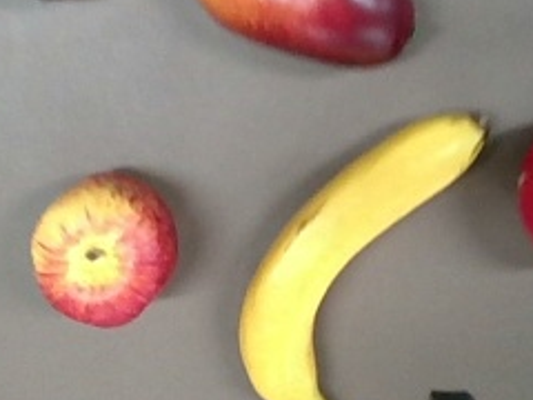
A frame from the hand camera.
Operator: The gripper is over the apple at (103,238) and must go to the banana. Which way across the image should it move, left or right?
(A) left
(B) right
Robot: (B) right
Operator: If x runs from the photo's left edge rightward, is the banana's x minus the apple's x negative?
(A) no
(B) yes
Robot: (A) no
